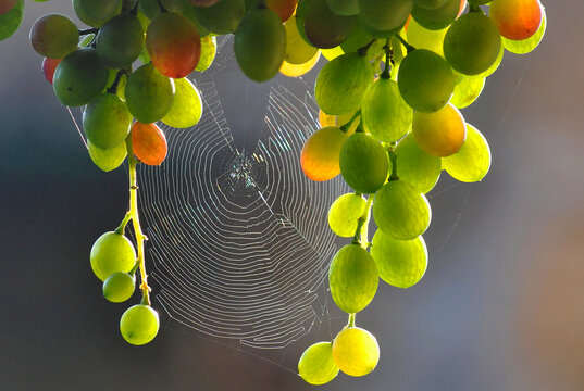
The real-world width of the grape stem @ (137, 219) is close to 0.2 cm.
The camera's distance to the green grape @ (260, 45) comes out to 21.2 cm.
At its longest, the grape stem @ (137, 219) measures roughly 5.3 cm.
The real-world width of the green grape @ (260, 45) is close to 1.3 cm.
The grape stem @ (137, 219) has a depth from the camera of 27.9 cm.
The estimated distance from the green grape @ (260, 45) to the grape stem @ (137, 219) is 9.0 cm.
